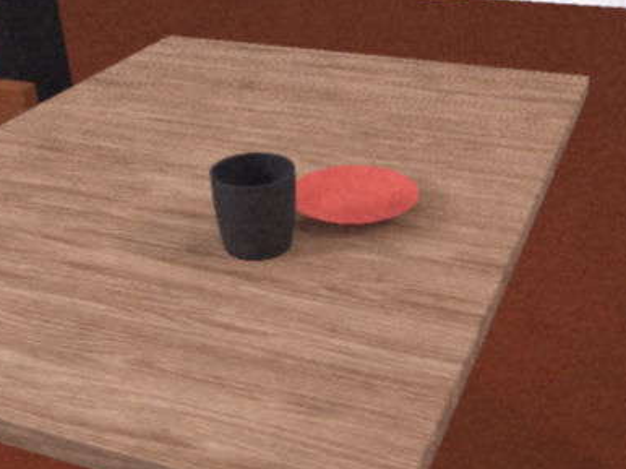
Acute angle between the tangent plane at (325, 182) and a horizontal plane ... 27°
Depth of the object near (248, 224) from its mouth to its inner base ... 3 inches
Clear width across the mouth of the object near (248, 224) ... 3 inches
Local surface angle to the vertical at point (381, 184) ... 64°
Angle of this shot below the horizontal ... 29°
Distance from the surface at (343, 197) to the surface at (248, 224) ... 7 inches
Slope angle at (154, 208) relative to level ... 0°
